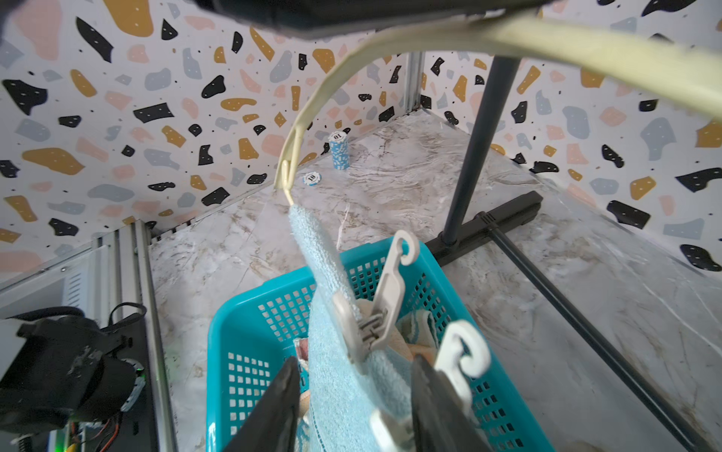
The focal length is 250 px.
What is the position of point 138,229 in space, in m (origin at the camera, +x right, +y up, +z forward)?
(-0.435, -0.009, 0.506)

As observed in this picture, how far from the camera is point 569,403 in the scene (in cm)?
29.3

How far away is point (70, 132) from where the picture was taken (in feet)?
1.292

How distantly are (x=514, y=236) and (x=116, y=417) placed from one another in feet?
2.002

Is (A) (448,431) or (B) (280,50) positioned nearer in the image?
(A) (448,431)

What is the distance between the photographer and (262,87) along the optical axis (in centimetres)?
50.8

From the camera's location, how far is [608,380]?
0.994 feet

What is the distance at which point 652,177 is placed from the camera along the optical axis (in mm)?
394

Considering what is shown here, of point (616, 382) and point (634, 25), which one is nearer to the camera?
point (616, 382)

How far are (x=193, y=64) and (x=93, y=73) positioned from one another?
0.134 meters

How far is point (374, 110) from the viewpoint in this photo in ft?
2.273

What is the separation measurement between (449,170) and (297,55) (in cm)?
38.4

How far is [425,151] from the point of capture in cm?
58.6

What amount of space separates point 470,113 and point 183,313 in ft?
2.293

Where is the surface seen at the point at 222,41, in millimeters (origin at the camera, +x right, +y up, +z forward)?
(-229, 294, 435)

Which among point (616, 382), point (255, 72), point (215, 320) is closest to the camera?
point (215, 320)

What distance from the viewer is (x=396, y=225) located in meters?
0.465
